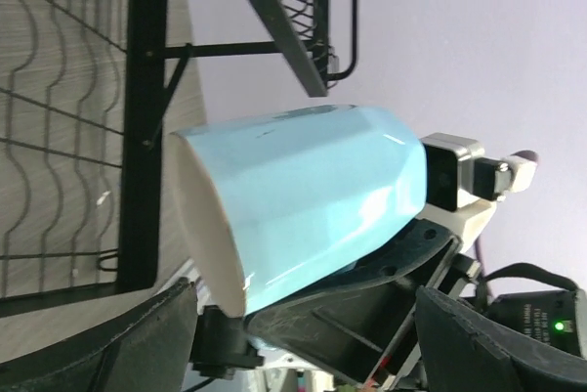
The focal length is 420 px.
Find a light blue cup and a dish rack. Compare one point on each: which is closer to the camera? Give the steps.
Light blue cup: at (301, 181), depth: about 16.1 cm
Dish rack: at (30, 141), depth: about 36.5 cm
Depths: 16.1 < 36.5
Closer to the camera: light blue cup
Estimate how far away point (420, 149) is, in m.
0.20
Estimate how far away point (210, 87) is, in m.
0.69
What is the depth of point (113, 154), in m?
0.47
